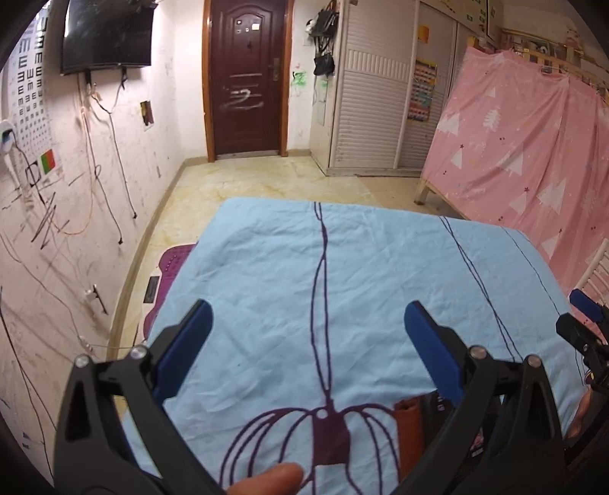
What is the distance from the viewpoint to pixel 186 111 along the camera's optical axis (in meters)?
1.944

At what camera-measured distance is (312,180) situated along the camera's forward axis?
2124 millimetres

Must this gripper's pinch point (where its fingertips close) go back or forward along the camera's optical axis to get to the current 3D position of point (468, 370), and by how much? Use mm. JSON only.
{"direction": "back", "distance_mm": 71}

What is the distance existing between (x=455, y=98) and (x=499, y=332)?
1.892 meters

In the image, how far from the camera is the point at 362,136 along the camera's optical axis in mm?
2019

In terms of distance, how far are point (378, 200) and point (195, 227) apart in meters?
1.481

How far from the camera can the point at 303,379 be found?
0.490ft

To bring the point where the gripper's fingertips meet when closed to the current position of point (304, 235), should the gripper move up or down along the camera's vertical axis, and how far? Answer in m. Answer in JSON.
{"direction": "up", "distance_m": 0.041}

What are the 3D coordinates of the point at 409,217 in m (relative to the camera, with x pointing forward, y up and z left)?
(0.335, 0.036, -0.154)

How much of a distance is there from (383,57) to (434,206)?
1.439 meters

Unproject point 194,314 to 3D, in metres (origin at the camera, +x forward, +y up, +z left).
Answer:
(0.093, -0.033, 0.051)

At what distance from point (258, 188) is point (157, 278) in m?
1.172

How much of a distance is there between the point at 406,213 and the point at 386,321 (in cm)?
20.4

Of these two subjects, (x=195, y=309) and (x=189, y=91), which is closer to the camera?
(x=195, y=309)

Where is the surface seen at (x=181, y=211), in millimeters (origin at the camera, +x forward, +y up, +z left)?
(1624, 223, 983)

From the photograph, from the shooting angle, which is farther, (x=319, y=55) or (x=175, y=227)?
(x=319, y=55)

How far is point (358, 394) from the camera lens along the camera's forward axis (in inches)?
5.56

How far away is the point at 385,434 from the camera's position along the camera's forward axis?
0.380ft

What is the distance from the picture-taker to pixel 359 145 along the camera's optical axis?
2081mm

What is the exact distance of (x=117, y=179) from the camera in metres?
0.923

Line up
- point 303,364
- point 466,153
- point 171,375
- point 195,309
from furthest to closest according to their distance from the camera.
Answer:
point 466,153
point 303,364
point 195,309
point 171,375

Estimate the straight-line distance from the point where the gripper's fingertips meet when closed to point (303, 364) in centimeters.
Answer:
6.5

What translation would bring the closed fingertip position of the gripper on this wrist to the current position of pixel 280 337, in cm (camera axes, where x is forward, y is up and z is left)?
(4.6, -4.3, 2.2)

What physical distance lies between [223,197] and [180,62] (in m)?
1.555

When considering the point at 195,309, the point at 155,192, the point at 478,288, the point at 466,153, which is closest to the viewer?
the point at 195,309

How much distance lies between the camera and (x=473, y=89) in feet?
3.715

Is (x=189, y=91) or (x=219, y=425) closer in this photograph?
(x=219, y=425)
